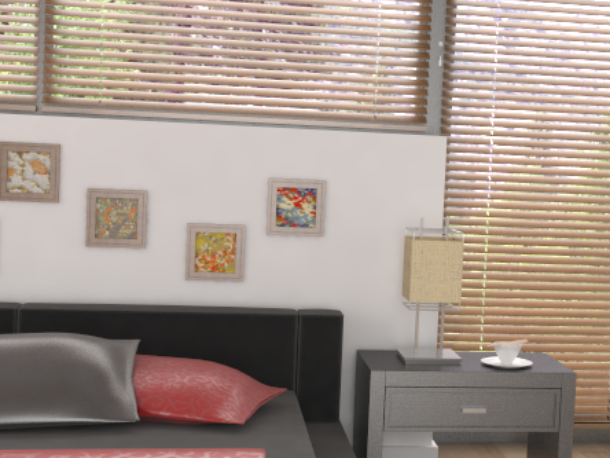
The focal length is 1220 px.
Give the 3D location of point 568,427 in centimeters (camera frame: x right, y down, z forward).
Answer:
(89, 67, 404)

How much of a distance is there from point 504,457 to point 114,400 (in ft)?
5.48

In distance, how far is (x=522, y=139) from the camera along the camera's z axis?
4.75 m

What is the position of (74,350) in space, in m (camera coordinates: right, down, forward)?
(-0.67, 0.35, 3.67)

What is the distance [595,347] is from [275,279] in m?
1.35

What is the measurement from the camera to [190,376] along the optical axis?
147 inches

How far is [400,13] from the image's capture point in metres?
4.68

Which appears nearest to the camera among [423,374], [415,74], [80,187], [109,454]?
[109,454]

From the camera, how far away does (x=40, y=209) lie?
4.31 m

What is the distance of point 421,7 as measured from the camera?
182 inches

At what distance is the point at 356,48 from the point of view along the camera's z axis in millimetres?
4630

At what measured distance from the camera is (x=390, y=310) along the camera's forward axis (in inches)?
174

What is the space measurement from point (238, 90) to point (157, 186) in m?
0.53

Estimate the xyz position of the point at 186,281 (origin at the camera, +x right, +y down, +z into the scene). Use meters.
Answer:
(-0.41, 0.18, 4.36)

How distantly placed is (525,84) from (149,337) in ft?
5.77

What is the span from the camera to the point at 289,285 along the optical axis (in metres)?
4.39

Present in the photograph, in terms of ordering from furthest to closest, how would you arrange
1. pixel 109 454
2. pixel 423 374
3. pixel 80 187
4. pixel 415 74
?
pixel 415 74 > pixel 80 187 > pixel 423 374 > pixel 109 454

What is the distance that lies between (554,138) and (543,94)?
19 cm

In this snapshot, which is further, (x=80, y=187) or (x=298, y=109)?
(x=298, y=109)

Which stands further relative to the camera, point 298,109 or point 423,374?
point 298,109

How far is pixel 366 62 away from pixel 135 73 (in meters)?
0.85

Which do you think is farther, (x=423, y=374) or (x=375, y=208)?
(x=375, y=208)

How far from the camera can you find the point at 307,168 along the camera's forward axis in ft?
14.3
